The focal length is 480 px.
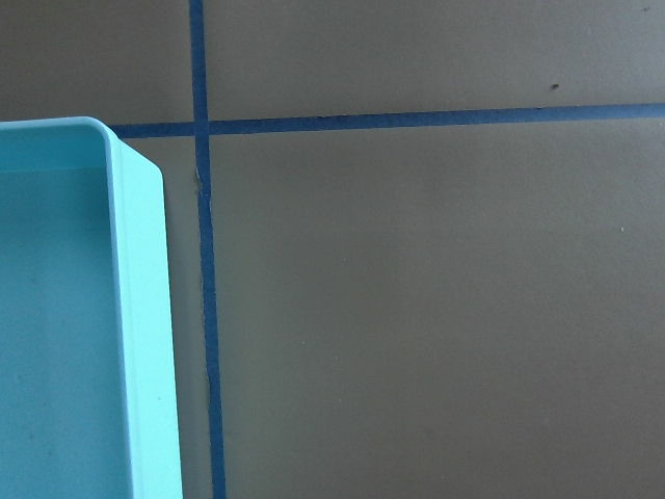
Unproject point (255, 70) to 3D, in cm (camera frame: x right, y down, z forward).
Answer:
(-5.8, -13.2, 35.5)

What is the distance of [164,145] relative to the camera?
356 millimetres

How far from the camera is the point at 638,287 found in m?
0.365

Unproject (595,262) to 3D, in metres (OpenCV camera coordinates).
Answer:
(0.199, 0.011, 0.364)

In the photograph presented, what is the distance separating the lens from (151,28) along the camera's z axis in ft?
1.159

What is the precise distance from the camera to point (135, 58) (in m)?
0.354

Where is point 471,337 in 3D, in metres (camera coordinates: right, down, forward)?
(0.104, 0.068, 0.364)

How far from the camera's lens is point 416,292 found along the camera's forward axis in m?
0.362

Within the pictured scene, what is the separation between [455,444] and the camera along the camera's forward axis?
0.366m

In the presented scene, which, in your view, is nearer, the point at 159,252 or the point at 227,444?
the point at 159,252

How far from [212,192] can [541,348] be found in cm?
27.5

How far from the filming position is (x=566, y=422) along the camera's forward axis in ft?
1.206

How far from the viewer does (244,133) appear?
1.171 ft

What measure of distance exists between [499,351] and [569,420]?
7.7 centimetres

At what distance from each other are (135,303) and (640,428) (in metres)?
0.378

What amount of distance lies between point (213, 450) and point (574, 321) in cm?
29.0

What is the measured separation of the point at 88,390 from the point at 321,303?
181 mm

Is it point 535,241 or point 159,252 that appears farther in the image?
point 535,241

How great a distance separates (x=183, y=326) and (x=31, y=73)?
21.8cm

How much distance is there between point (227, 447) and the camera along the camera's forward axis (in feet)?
1.193

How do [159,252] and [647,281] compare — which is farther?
[647,281]
